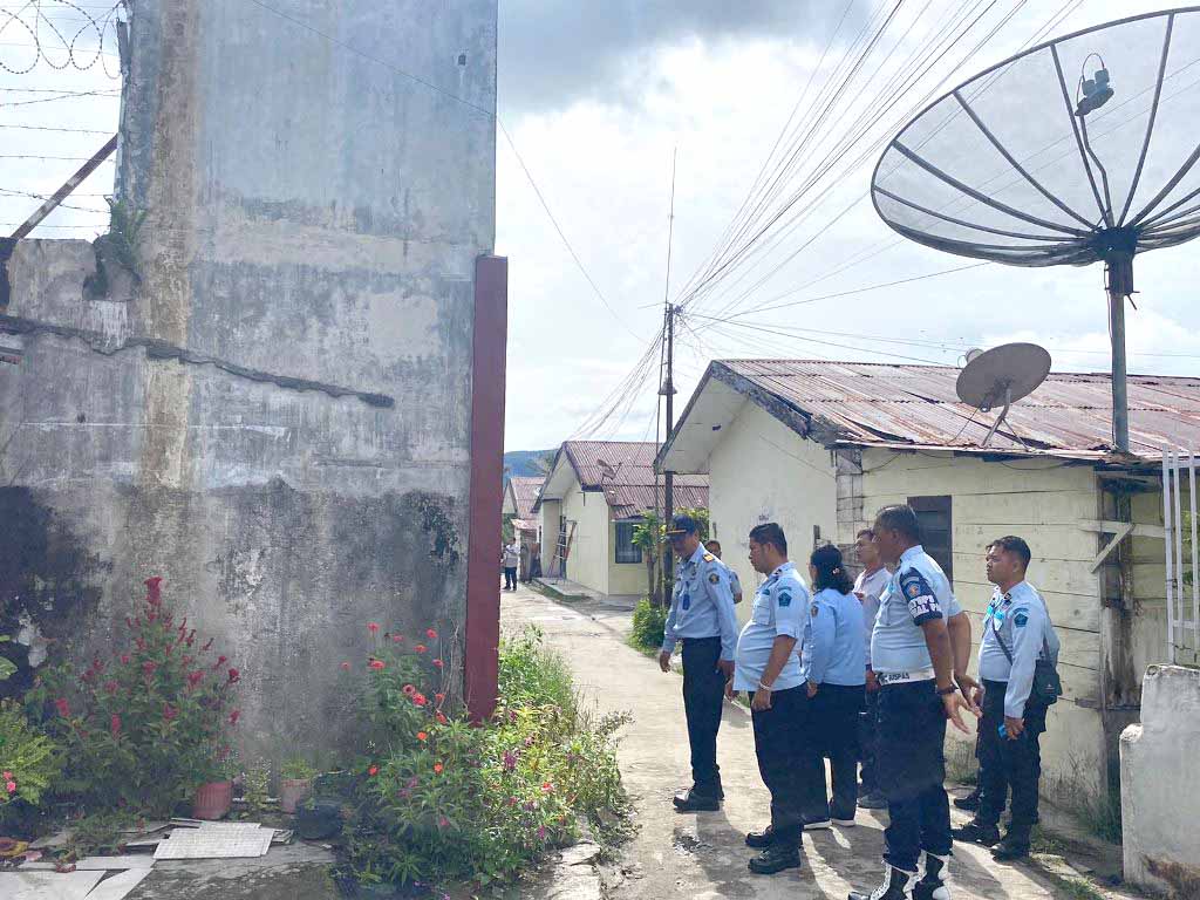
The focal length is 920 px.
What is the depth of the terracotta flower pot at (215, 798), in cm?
485.5
